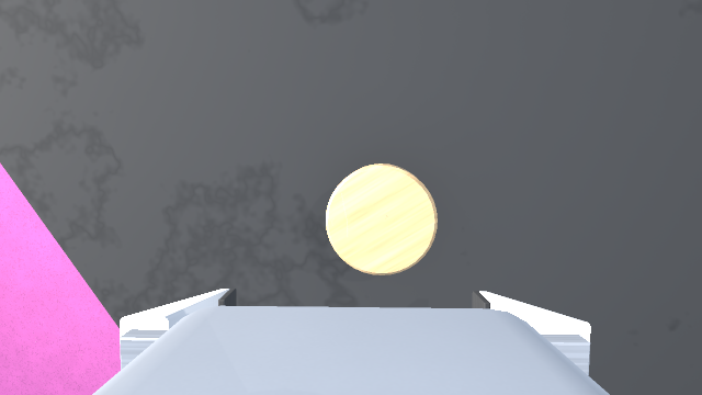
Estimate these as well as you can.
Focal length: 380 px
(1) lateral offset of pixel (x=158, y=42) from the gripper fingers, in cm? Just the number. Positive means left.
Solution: 9.3
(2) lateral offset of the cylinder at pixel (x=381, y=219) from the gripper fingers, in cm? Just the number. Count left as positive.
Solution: -1.2
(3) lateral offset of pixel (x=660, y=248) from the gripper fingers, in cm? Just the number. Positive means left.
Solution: -14.0
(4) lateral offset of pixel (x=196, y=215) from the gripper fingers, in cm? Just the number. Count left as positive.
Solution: 7.9
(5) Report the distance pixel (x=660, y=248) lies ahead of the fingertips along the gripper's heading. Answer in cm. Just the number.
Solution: 2.3
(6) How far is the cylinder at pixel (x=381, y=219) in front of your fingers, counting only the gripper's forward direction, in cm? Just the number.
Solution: 1.1
